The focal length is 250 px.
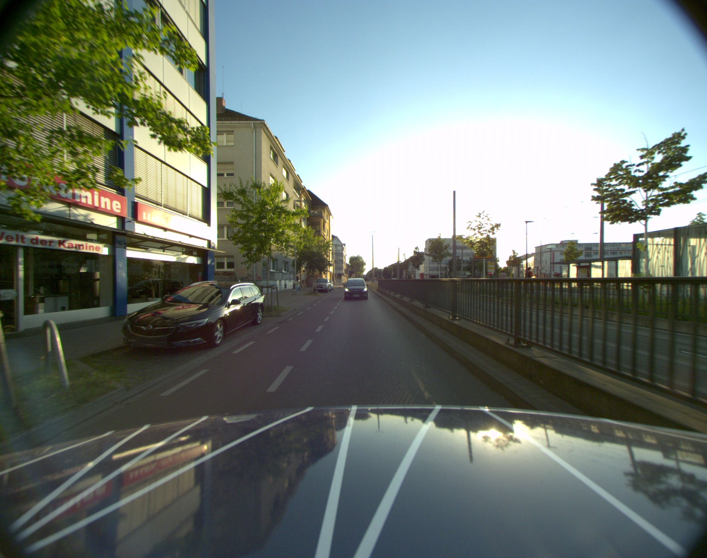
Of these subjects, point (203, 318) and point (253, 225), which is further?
point (253, 225)

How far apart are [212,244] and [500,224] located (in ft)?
61.0

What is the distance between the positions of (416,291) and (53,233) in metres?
12.6

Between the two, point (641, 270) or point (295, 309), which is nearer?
point (641, 270)

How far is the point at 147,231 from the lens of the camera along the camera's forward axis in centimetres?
984

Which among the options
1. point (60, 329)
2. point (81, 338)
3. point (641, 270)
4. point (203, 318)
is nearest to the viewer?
point (203, 318)

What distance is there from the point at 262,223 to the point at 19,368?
26.3 feet

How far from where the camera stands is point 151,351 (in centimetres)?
490

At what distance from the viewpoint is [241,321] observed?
9.20 m

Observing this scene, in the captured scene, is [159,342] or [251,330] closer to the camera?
[159,342]

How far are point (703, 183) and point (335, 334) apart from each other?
1147 cm

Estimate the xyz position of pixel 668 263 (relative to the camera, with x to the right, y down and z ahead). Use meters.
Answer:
(10.72, -0.64, 8.49)

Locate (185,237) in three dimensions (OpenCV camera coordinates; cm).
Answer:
(-815, -210, 1193)

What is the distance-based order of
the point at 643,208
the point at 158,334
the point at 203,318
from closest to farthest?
1. the point at 158,334
2. the point at 203,318
3. the point at 643,208

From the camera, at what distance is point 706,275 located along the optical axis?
749cm

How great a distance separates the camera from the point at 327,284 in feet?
92.8

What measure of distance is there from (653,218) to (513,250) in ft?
110

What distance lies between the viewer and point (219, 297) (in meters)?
8.45

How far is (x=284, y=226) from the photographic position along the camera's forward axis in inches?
467

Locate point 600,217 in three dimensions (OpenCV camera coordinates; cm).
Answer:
(843, -222, 852)

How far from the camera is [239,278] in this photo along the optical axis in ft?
71.8

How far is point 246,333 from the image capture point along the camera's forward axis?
804 cm

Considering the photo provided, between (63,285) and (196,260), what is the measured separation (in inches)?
191
